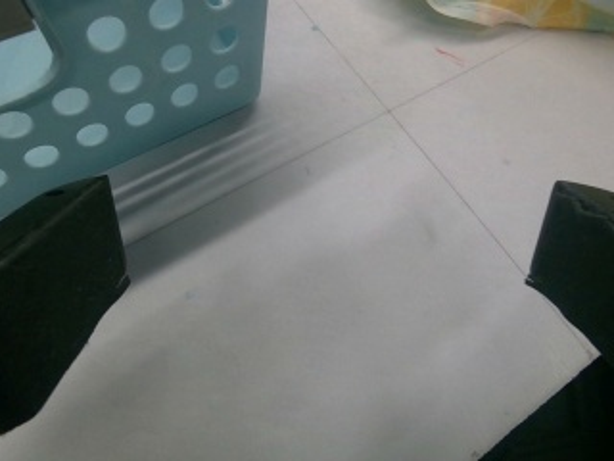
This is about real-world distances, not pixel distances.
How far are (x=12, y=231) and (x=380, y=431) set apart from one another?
0.339 ft

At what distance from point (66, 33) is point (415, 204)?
4.45 inches

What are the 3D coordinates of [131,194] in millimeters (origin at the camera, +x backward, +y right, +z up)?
(-139, -59, 12)

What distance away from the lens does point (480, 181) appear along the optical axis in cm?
15.4

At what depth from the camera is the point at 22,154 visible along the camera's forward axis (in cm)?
11.2

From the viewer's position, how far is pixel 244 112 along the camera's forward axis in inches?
6.13

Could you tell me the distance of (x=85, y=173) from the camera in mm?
135

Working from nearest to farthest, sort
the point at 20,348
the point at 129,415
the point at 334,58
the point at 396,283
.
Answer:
the point at 20,348 → the point at 129,415 → the point at 396,283 → the point at 334,58

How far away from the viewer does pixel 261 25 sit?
12.3 centimetres

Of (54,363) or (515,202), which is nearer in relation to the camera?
(54,363)

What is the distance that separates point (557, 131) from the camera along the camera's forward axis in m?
0.167

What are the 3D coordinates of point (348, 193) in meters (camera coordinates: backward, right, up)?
(-0.147, 0.014, 0.013)

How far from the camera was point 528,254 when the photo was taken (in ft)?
0.474

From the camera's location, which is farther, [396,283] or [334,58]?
[334,58]

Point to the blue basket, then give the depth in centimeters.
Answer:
[131,87], 11.4 centimeters

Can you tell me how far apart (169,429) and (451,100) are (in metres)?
0.153

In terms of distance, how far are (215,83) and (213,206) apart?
0.040 m

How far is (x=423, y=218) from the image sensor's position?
0.146 meters
